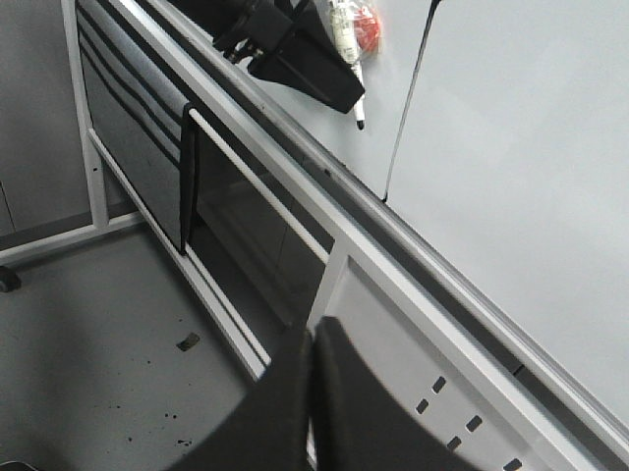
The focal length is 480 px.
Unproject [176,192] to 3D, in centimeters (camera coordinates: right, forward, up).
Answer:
(-21.8, 73.9, 5.0)

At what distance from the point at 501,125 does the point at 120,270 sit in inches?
47.41

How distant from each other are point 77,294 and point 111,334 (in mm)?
151

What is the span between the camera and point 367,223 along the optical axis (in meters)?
0.413

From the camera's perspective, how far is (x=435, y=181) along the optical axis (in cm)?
33.2

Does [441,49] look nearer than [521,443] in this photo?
Yes

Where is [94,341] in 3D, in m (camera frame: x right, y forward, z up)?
(-0.529, 1.149, -0.277)

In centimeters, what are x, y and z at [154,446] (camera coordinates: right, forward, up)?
(-33.9, 100.6, -46.0)

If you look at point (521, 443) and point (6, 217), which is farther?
point (6, 217)

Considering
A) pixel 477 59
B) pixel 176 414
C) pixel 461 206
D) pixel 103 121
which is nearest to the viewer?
pixel 477 59

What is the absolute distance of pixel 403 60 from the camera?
32.2 centimetres

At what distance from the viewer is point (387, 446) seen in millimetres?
66

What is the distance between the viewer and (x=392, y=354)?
450 millimetres

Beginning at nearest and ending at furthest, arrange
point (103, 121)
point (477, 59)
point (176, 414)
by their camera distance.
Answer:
point (477, 59)
point (103, 121)
point (176, 414)

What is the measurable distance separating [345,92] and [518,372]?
22.5 centimetres

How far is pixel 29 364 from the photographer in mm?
1087

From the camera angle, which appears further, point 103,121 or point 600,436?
point 103,121

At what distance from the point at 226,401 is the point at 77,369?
344mm

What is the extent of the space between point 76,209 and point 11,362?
14.97 inches

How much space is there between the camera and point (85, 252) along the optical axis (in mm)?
1308

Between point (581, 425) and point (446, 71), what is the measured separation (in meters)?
0.239

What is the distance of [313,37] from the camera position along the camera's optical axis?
285 millimetres

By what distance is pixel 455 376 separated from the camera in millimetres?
391
